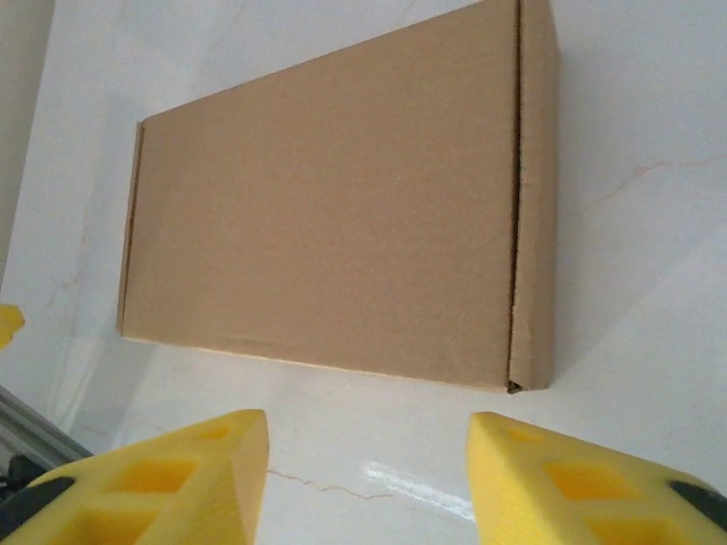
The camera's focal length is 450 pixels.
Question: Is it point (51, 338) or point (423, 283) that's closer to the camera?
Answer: point (423, 283)

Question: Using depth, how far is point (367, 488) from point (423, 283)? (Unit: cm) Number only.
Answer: 13.4

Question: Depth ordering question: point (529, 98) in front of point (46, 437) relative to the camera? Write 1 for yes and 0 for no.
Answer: 1

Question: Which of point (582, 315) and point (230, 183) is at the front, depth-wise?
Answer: point (582, 315)

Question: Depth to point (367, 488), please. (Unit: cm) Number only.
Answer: 24.6

